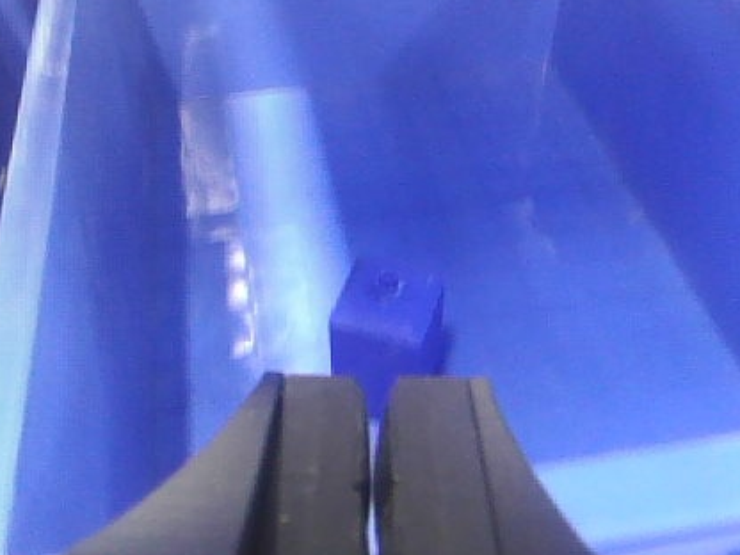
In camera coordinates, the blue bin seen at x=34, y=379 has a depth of 27 cm.
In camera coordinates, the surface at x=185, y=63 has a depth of 61 cm.
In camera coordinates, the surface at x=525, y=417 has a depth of 45 cm.
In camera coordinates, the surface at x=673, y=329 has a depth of 48 cm.
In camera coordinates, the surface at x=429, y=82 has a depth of 65 cm.
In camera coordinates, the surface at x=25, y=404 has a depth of 26 cm.
